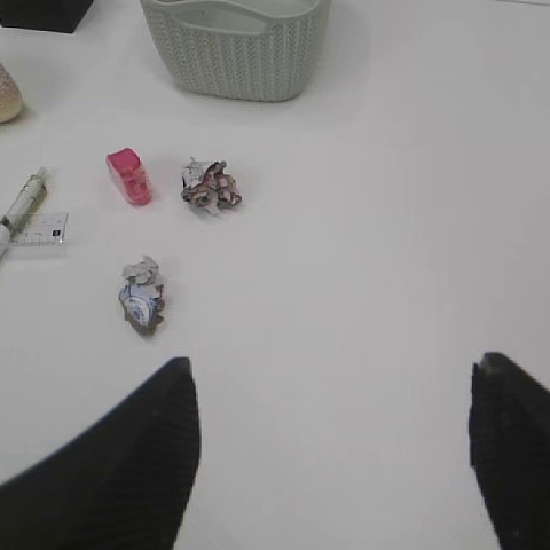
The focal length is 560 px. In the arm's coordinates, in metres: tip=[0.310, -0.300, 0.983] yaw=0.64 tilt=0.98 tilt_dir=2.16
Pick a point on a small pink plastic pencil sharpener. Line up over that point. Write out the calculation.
Small pink plastic pencil sharpener: at (127, 172)
Spot straight below the gripper: (294, 513)
Gap right in the picture ≈ -0.124 m
Gap up in the picture ≈ 0.223 m
Picture right, in the arm's axes = (cos(yaw), sin(yaw)) = (cos(0.64), sin(0.64)) = (0.802, 0.597)
Picture up, in the arm's axes = (-sin(yaw), cos(yaw)) = (-0.597, 0.802)
Move = gap right × picture right + gap up × picture up = -0.124 × (0.802, 0.597) + 0.223 × (-0.597, 0.802) = (-0.233, 0.105) m
Target = tip + move = (0.310, -0.300) + (-0.233, 0.105) = (0.077, -0.195) m
Distance to move = √((-0.233)² + 0.105²) = 0.256 m
Lined up to begin with (within 0.02 m)? 0.256 ≥ 0.02, so no
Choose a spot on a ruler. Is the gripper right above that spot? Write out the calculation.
Ruler: at (44, 229)
Spot straight below the gripper: (294, 513)
Gap right in the picture ≈ -0.179 m
Gap up in the picture ≈ 0.185 m
Picture right, in the arm's axes = (cos(yaw), sin(yaw)) = (cos(0.64), sin(0.64)) = (0.802, 0.597)
Picture up, in the arm's axes = (-sin(yaw), cos(yaw)) = (-0.597, 0.802)
Move = gap right × picture right + gap up × picture up = -0.179 × (0.802, 0.597) + 0.185 × (-0.597, 0.802) = (-0.254, 0.042) m
Target = tip + move = (0.310, -0.300) + (-0.254, 0.042) = (0.056, -0.258) m
Distance to move = √((-0.254)² + 0.042²) = 0.257 m
Lined up (within 0.02 m)? 0.257 ≥ 0.02, so no
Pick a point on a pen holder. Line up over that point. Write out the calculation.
Pen holder: at (252, 50)
Spot straight below the gripper: (294, 513)
Gap right in the picture ≈ -0.042 m
Gap up in the picture ≈ 0.338 m
Picture right, in the arm's axes = (cos(yaw), sin(yaw)) = (cos(0.64), sin(0.64)) = (0.802, 0.597)
Picture up, in the arm's axes = (-sin(yaw), cos(yaw)) = (-0.597, 0.802)
Move = gap right × picture right + gap up × picture up = -0.042 × (0.802, 0.597) + 0.338 × (-0.597, 0.802) = (-0.235, 0.246) m
Target = tip + move = (0.310, -0.300) + (-0.235, 0.246) = (0.075, -0.054) m
Distance to move = √((-0.235)² + 0.246²) = 0.340 m
Lined up to begin with (within 0.02 m)? 0.340 ≥ 0.02, so no
